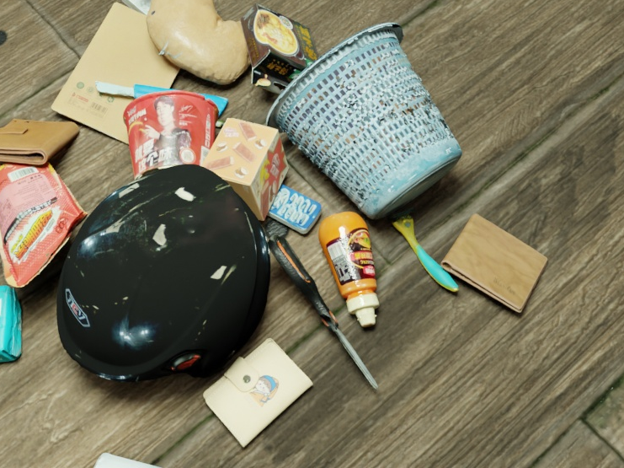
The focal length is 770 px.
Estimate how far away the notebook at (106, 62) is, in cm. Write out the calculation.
Edges: (145, 15), (79, 123)
Actual span parallel to the image plane ~ 19.5 cm
Span in the image = sqrt((145 - 79)**2 + (123 - 15)**2) = 127 px
Depth = focal length * actual span / span in the image = 770 * 19.5 / 127 = 118.2 cm
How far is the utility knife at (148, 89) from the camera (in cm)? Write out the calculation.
Edges: (95, 82), (226, 107)
Actual span parallel to the image plane ~ 20.1 cm
Span in the image = sqrt((226 - 95)**2 + (107 - 82)**2) = 133 px
Depth = focal length * actual span / span in the image = 770 * 20.1 / 133 = 116.4 cm
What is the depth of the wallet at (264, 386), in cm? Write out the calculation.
Edges: (221, 422), (291, 359)
Actual span parallel to the image plane ~ 11.7 cm
Span in the image = sqrt((291 - 221)**2 + (422 - 359)**2) = 94 px
Depth = focal length * actual span / span in the image = 770 * 11.7 / 94 = 95.8 cm
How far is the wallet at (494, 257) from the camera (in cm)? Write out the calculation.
Edges: (456, 238), (535, 286)
Actual span parallel to the image plane ~ 12.1 cm
Span in the image = sqrt((535 - 456)**2 + (286 - 238)**2) = 92 px
Depth = focal length * actual span / span in the image = 770 * 12.1 / 92 = 101.3 cm
